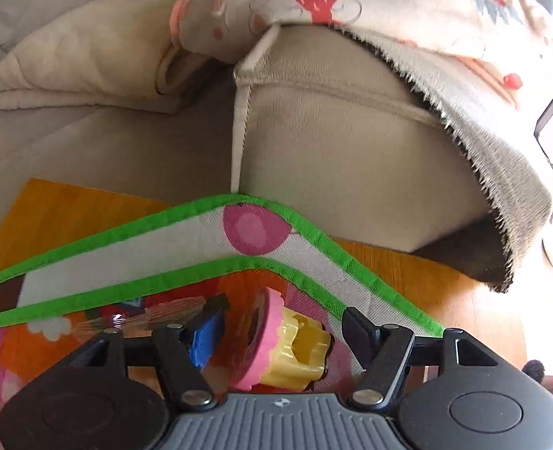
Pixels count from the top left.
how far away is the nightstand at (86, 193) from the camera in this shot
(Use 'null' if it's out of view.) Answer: null
Locate a patterned mat and estimate the distance from the camera (centimeters). (Use 'null' if it's out of view.) Answer: (207, 249), 19.0 cm
What's the camera depth reading for the spot at (71, 310)? Answer: The camera is 14.9 cm from the spot at (71, 310).
what is distance of the spot at (256, 285) to the camera Answer: It's about 18.5 cm away.
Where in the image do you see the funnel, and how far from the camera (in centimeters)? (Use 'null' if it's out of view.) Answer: null
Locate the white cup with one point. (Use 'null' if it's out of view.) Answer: null
